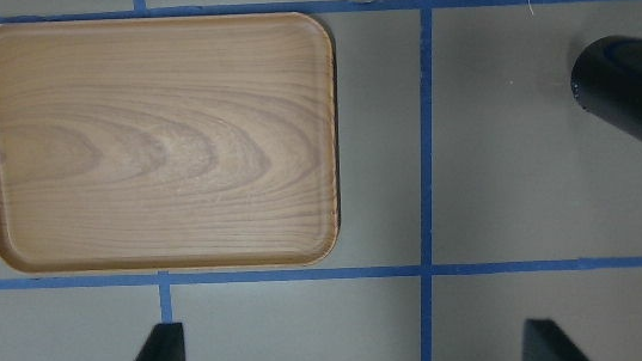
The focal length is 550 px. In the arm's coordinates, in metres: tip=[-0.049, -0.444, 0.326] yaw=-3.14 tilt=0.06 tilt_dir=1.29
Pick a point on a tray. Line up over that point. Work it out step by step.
Tray: at (153, 142)
Spot straight below the gripper: (327, 139)
Error right in the picture ≈ -0.154 m
Error up in the picture ≈ -0.001 m
Picture right, in the arm's axes = (cos(yaw), sin(yaw)) = (cos(-3.14), sin(-3.14)) = (-1.000, -0.002)
Picture up, in the arm's axes = (-sin(yaw), cos(yaw)) = (0.002, -1.000)
Move = error right * picture right + error up * picture up = -0.154 * (-1.000, -0.002) + (-0.001) * (0.002, -1.000) = (0.154, 0.001) m
Goal = tip + move = (-0.049, -0.444) + (0.154, 0.001) = (0.105, -0.443) m
Length of the move = sqrt(0.154^2 + 0.001^2) = 0.154 m
Lined up before moving (within 0.02 m)? 0.154 >= 0.02, so no
